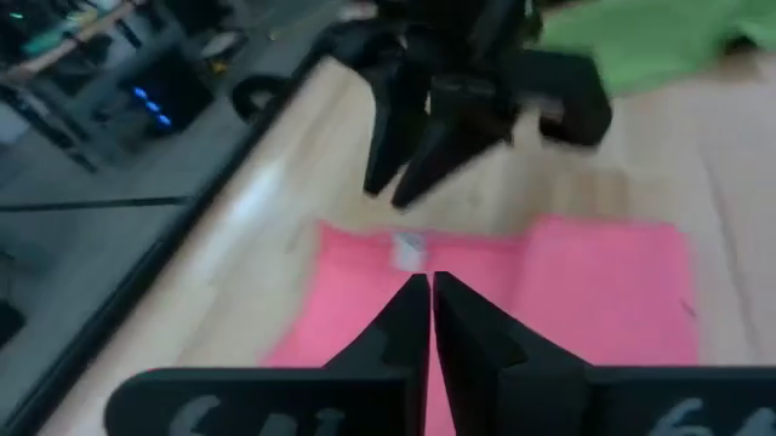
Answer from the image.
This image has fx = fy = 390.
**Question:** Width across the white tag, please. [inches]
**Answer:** 1.0in

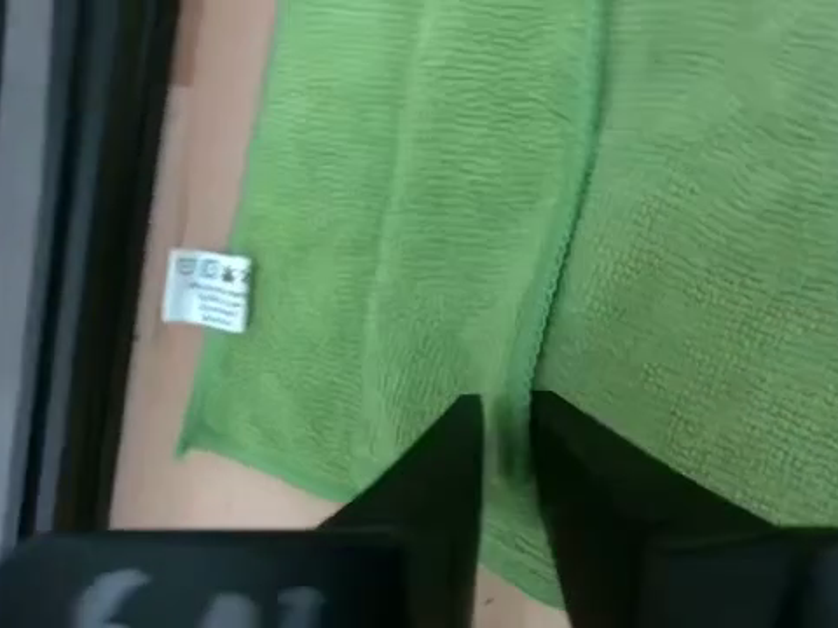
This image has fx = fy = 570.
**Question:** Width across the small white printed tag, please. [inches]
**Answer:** 0.8in

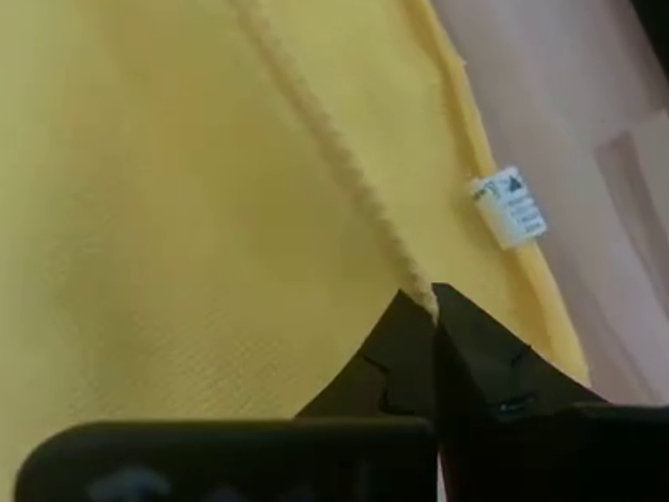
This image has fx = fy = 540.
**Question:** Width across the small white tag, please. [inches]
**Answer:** 0.6in

